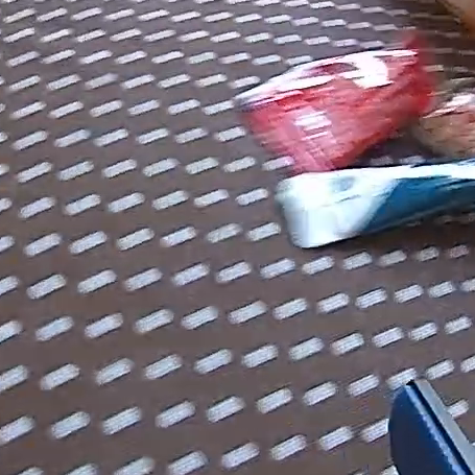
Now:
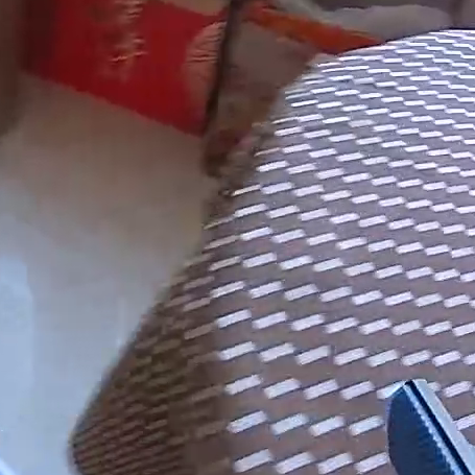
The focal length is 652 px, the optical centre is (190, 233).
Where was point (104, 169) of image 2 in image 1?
out of view
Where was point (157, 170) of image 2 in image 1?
hidden
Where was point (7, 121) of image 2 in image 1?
out of view
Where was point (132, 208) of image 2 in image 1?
out of view
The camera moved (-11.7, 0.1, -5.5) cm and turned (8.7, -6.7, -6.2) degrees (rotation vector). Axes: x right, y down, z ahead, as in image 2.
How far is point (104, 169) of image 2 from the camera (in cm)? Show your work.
Match in image 1: out of view, so can't triangulate
Depth ≈ 130.0 cm
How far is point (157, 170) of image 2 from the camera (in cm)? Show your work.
Match in image 1: hidden, so can't triangulate
Depth ≈ 132.2 cm
